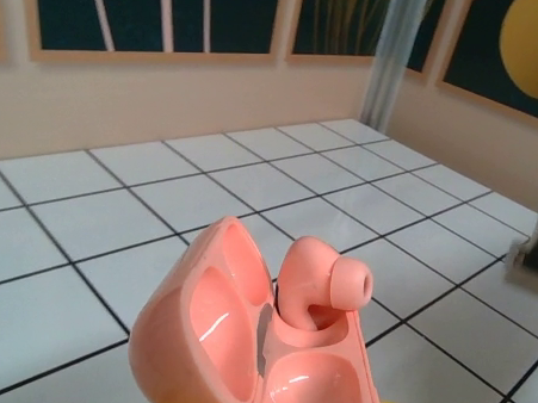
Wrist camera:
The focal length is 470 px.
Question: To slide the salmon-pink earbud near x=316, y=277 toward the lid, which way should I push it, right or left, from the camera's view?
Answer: Left.

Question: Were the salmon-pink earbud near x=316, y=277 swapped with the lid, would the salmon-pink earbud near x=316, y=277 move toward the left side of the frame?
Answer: Yes.

